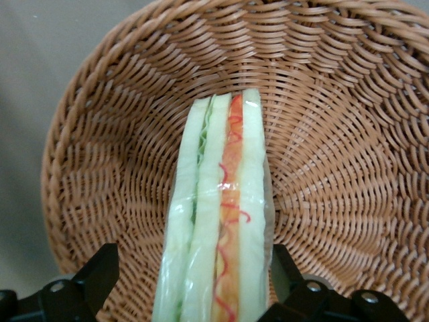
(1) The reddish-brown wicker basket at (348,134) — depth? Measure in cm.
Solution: 18.3 cm
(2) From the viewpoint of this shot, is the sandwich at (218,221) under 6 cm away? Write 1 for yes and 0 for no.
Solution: 0
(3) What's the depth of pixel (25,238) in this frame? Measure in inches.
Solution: 10.1 in
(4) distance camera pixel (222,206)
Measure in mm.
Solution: 133 mm
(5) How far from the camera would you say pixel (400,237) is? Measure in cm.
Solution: 19.5 cm
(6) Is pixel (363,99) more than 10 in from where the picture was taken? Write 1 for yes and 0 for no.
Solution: 0
